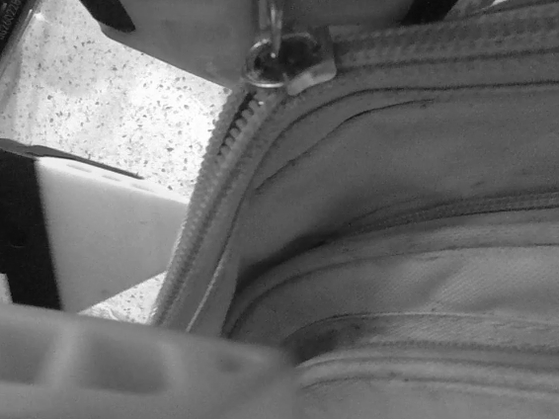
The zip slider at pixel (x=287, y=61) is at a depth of 0.071 m.
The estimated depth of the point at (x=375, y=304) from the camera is 0.123 m.
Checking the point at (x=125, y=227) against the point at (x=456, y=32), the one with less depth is the point at (x=456, y=32).
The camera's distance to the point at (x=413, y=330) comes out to 0.117 m.
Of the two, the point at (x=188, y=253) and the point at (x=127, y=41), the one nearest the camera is the point at (x=127, y=41).
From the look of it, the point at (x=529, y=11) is 0.068 m from the camera.
